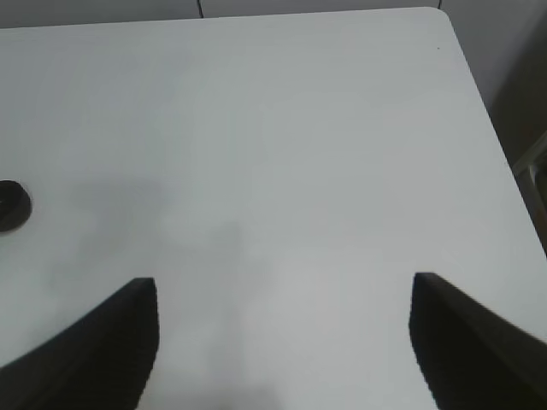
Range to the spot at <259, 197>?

The camera is 16.2 inches from the spot at <259, 197>.

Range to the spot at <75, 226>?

The camera is 15.7 inches from the spot at <75, 226>.

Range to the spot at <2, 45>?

The camera is 21.5 inches from the spot at <2, 45>.

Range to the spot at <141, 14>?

The camera is 23.2 inches from the spot at <141, 14>.

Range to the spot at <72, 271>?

The camera is 14.7 inches from the spot at <72, 271>.

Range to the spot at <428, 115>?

The camera is 17.9 inches from the spot at <428, 115>.

